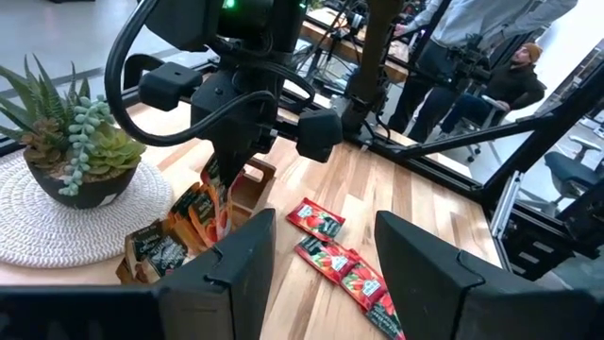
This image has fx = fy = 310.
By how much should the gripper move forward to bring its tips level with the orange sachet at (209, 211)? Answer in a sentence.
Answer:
Projected onto the approach axis, the distance from the fingertips to the orange sachet at (209, 211) comes to 20.0 cm.
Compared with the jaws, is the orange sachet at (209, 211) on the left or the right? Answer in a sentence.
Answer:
Relative to the gripper, the orange sachet at (209, 211) is on the left.
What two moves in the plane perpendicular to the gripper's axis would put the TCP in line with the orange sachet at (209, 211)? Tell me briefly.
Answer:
Shift 11.4 cm left and 9.7 cm down.
